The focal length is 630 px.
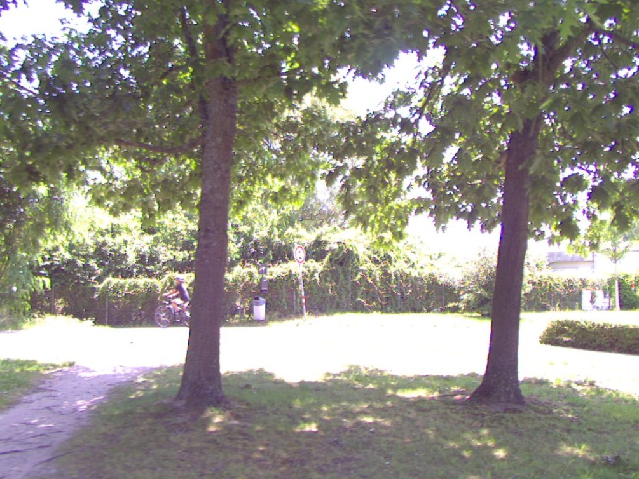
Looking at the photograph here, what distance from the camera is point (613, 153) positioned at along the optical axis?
7710mm

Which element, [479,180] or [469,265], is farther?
[469,265]

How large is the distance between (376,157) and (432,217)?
138 centimetres

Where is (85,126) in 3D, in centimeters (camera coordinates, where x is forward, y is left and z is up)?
(602, 232, 108)

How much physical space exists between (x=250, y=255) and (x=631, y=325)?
13.5 m

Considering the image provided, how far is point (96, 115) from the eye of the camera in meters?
6.50

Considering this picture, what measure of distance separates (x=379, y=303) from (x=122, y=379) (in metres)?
16.7

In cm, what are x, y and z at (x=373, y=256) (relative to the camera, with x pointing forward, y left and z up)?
(2465, -200, -66)

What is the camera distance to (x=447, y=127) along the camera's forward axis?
7.21 meters

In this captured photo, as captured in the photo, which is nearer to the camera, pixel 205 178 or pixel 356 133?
pixel 205 178

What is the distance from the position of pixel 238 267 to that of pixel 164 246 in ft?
16.4

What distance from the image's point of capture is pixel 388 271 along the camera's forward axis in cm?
2470

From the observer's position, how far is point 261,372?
355 inches

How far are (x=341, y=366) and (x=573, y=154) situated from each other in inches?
184

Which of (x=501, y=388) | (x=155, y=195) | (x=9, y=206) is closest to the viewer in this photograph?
(x=501, y=388)

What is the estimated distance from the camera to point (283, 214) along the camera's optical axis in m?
26.6

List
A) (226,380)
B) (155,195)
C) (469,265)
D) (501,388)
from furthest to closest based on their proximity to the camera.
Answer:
(469,265) → (155,195) → (226,380) → (501,388)

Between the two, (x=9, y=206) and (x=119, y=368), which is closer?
(x=119, y=368)

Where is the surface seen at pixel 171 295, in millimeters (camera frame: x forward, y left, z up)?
(21492, 5217, -1895)

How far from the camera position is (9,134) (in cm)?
669

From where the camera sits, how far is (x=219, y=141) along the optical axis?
6.81 meters

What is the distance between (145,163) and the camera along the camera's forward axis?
950 cm

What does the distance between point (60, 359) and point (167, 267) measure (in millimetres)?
13468
